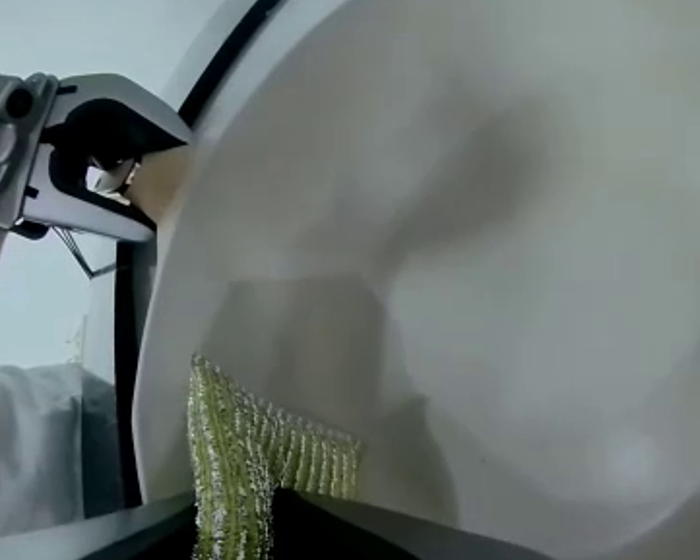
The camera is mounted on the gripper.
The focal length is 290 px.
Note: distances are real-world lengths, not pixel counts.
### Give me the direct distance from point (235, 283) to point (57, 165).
About 14.2 cm

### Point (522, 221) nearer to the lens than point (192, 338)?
No

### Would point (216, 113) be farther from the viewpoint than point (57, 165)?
Yes

